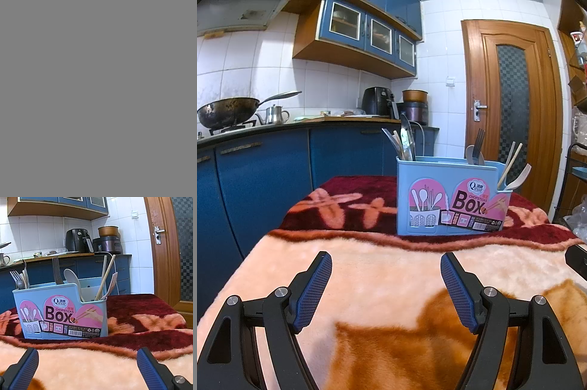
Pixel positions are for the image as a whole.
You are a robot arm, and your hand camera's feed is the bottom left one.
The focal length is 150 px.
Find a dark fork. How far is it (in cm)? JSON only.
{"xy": [57, 270], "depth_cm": 26.0}
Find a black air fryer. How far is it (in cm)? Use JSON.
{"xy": [78, 240], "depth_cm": 127.9}
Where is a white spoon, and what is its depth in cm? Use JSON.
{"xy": [72, 279], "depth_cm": 29.9}
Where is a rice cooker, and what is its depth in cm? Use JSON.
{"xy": [108, 241], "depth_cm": 142.2}
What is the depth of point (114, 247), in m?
1.443
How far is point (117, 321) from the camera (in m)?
0.346
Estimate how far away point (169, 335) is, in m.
0.241
